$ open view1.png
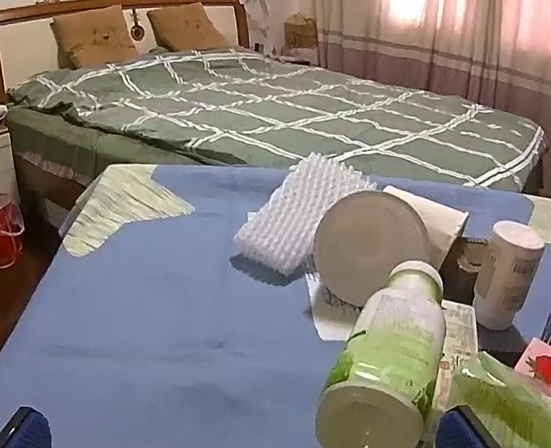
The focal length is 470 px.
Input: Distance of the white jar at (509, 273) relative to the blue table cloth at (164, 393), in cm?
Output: Approximately 27.2 centimetres.
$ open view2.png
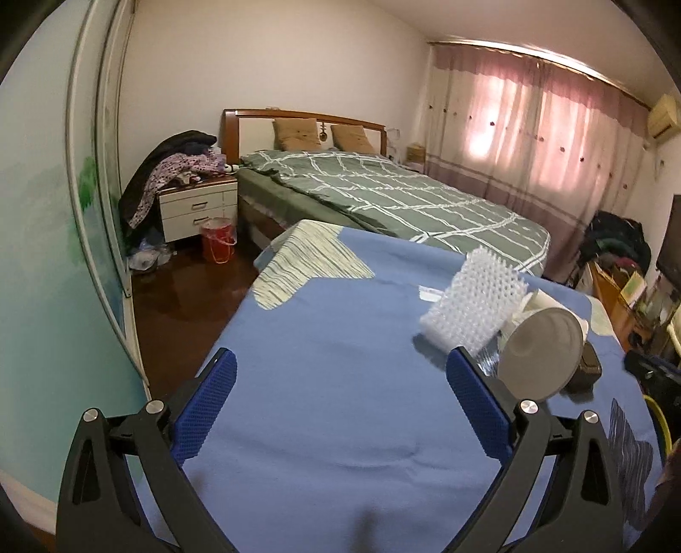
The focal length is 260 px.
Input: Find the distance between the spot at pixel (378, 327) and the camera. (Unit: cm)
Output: Approximately 24.7 centimetres.
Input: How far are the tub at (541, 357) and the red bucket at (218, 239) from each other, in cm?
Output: Approximately 170.2 centimetres.
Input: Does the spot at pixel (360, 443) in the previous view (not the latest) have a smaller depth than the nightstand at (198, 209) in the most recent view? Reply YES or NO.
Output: YES.
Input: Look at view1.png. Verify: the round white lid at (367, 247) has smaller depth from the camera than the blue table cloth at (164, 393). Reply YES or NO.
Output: NO.
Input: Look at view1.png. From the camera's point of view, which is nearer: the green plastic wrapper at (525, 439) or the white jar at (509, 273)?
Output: The green plastic wrapper.
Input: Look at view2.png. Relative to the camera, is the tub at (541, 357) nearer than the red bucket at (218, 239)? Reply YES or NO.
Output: YES.
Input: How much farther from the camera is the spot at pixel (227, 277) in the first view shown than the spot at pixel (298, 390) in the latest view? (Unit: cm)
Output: 22.7 centimetres.
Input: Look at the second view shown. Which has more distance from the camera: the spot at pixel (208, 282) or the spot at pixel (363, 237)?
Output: The spot at pixel (208, 282).
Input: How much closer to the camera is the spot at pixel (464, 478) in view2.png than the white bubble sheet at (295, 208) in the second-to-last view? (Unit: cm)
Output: 32.4 centimetres.
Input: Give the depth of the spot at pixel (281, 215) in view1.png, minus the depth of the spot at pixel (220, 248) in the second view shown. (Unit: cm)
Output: -113.2 centimetres.
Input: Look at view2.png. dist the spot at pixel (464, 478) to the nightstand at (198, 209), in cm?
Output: Approximately 185.7 centimetres.
